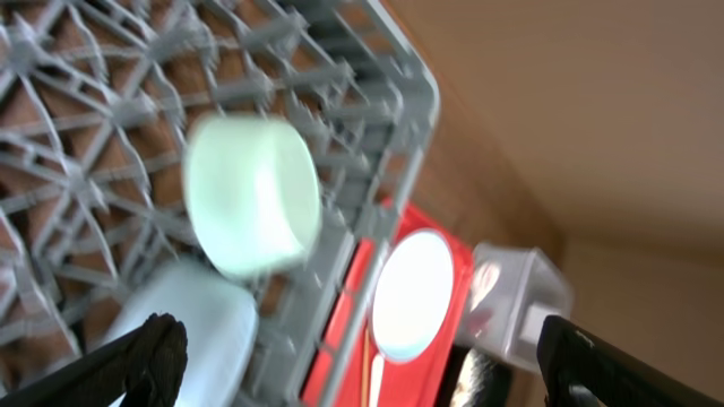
left or right from the jaws to the thin pale handle at (x=378, y=362): Right
the thin pale handle at (x=378, y=362) range from camera: 489 millimeters
the thin pale handle at (x=378, y=362) vertical displacement from gripper boresight, wrist camera: Down: 332 millimeters
